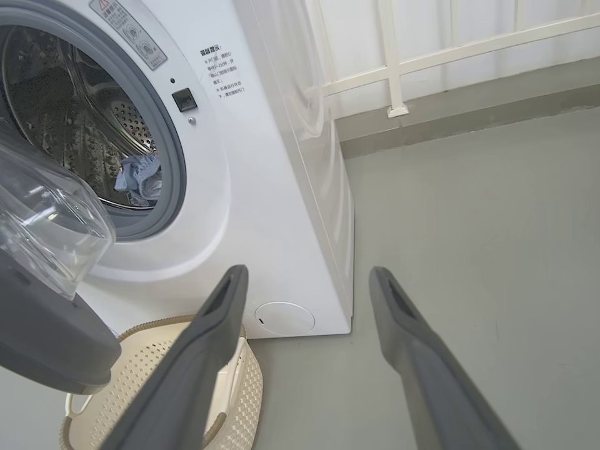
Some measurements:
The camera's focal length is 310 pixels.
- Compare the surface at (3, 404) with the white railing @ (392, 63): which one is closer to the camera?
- the surface at (3, 404)
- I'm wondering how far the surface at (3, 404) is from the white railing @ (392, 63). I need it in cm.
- around 137.2 cm
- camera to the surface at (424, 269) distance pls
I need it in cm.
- around 58.1 cm
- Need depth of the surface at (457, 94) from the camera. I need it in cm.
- around 100.1 cm
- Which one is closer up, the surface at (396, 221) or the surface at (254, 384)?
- the surface at (254, 384)
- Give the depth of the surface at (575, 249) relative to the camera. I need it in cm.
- around 50.5 cm
